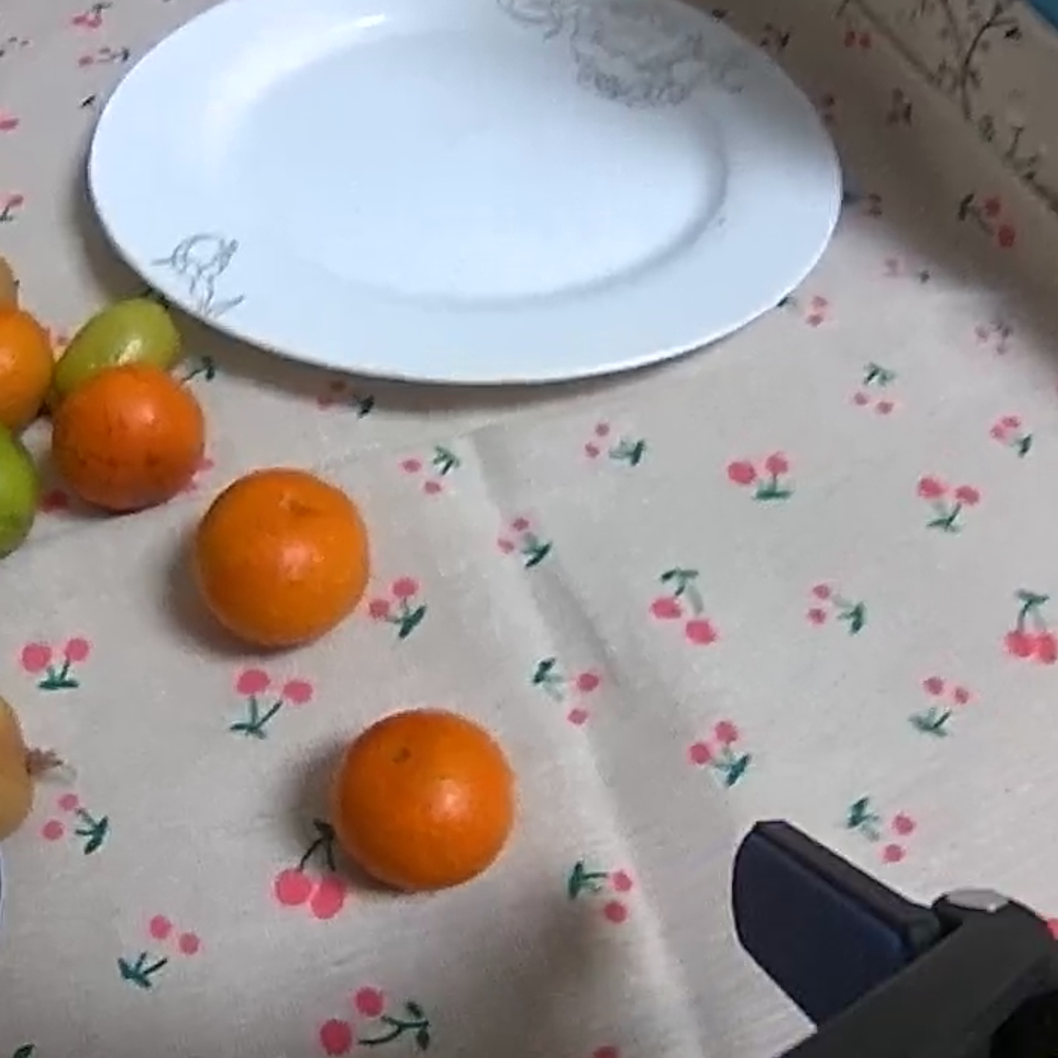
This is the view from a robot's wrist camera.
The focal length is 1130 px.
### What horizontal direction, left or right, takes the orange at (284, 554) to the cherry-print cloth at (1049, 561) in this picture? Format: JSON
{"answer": "right"}

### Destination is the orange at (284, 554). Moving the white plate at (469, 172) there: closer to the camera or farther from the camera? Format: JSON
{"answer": "closer"}

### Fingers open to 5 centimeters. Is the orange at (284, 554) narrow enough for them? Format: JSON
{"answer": true}

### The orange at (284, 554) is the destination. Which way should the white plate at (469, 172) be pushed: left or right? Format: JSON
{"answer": "left"}

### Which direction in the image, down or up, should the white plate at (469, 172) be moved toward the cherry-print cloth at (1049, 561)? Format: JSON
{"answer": "down"}

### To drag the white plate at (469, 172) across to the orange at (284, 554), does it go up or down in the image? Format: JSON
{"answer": "down"}

